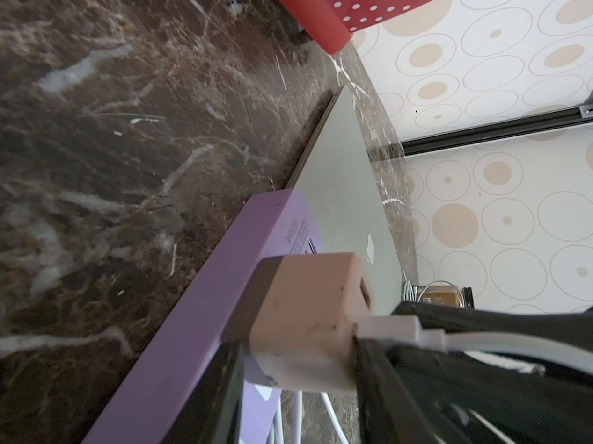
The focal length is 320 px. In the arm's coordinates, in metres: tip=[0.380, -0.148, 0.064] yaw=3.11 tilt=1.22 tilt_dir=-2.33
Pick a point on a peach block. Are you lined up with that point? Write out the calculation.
Peach block: pixel (303, 316)
Going straight down, the gripper lands at: (295, 356)
Gap right in the picture ≈ 0.005 m
Gap up in the picture ≈ 0.010 m
Picture right, in the arm's axes = (cos(yaw), sin(yaw)) = (cos(3.11), sin(3.11)) = (-1.000, 0.032)
Picture up, in the arm's axes = (-sin(yaw), cos(yaw)) = (-0.032, -1.000)
Move = gap right × picture right + gap up × picture up = 0.005 × (-1.000, 0.032) + 0.010 × (-0.032, -1.000) = (-0.005, -0.010) m
New position = tip + move = (0.380, -0.148) + (-0.005, -0.010) = (0.375, -0.158) m
Length of the move = √((-0.005)² + (-0.010)²) = 0.011 m
Lined up (within 0.02 m)? 0.011 < 0.02, so yes
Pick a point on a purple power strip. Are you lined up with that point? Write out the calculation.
Purple power strip: pixel (204, 325)
Going straight down, the gripper lands at: (295, 356)
Gap right in the picture ≈ 0.002 m
Gap up in the picture ≈ 0.006 m
Picture right, in the arm's axes = (cos(yaw), sin(yaw)) = (cos(3.11), sin(3.11)) = (-1.000, 0.032)
Picture up, in the arm's axes = (-sin(yaw), cos(yaw)) = (-0.032, -1.000)
Move = gap right × picture right + gap up × picture up = 0.002 × (-1.000, 0.032) + 0.006 × (-0.032, -1.000) = (-0.002, -0.006) m
New position = tip + move = (0.380, -0.148) + (-0.002, -0.006) = (0.378, -0.154) m
Length of the move = √((-0.002)² + (-0.006)²) = 0.006 m
Lined up (within 0.02 m)? 0.006 < 0.02, so yes
